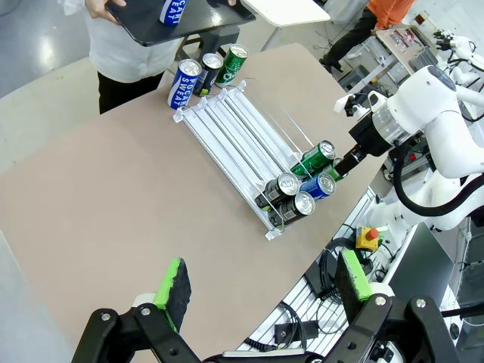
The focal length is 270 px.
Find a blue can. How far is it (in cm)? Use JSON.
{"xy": [321, 185], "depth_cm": 57.6}
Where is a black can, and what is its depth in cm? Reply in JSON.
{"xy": [212, 62], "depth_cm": 61.6}
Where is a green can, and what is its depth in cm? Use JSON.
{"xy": [321, 155], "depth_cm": 61.9}
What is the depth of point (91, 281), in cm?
44.5
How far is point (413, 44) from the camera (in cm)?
202.7
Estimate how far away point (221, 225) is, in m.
0.601
